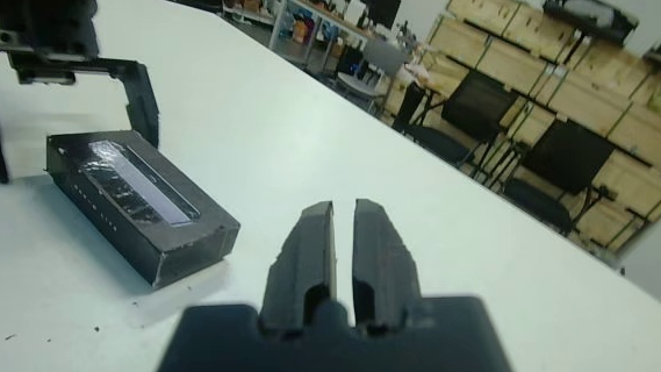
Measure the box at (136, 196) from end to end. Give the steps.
Actual size: about 11.7 cm
Edges: (74, 134), (207, 267)
Size in pixels = sqrt((207 - 74)^2 + (267 - 134)^2) = 188 px
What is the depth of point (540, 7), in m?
2.462
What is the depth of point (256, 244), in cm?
25.0
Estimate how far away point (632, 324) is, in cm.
40.3
